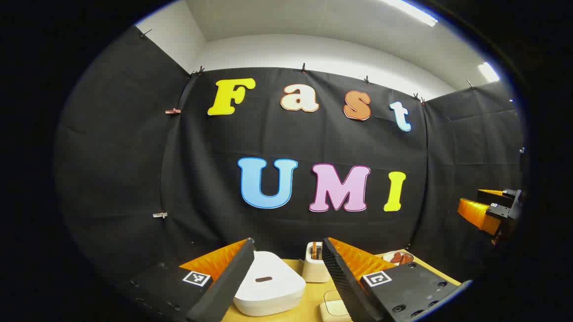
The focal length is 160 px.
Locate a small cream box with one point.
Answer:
(333,310)

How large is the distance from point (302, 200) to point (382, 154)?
59.6 centimetres

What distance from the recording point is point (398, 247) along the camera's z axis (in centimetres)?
79.9

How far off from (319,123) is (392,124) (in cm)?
53.8

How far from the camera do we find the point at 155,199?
2.213ft

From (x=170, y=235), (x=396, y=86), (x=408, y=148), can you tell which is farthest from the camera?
(x=396, y=86)

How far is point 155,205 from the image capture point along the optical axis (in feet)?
2.167

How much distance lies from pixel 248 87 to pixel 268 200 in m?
0.817

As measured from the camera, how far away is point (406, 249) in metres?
0.798

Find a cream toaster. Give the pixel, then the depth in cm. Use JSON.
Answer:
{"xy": [316, 262], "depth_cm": 49.1}

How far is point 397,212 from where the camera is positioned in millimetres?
828

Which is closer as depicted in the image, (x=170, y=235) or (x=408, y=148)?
(x=170, y=235)

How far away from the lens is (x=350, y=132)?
0.890 meters

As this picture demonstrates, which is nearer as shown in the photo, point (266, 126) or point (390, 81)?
point (266, 126)

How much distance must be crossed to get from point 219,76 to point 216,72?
0.229 feet

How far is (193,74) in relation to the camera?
919 mm

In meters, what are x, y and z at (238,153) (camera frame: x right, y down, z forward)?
(-0.269, -0.048, 0.870)

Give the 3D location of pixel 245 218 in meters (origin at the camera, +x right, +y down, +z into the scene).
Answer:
(-0.231, 0.366, 0.823)

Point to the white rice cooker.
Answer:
(270,290)

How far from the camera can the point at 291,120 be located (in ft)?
2.977
